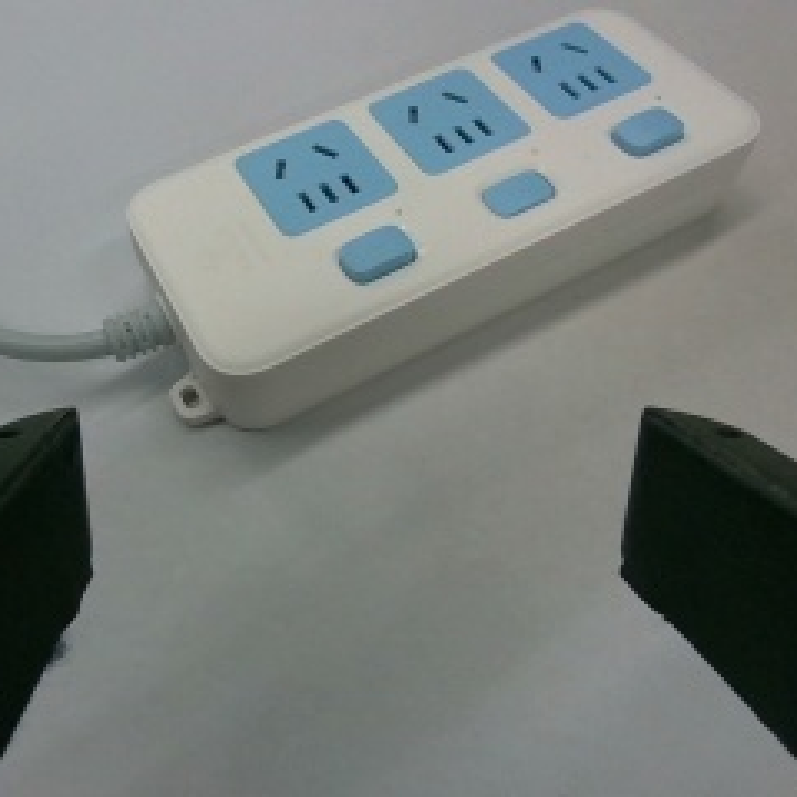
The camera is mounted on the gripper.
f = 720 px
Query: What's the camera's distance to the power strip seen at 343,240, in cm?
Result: 18.1 cm or so.
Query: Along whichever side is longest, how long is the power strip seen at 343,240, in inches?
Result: 6.6 in.
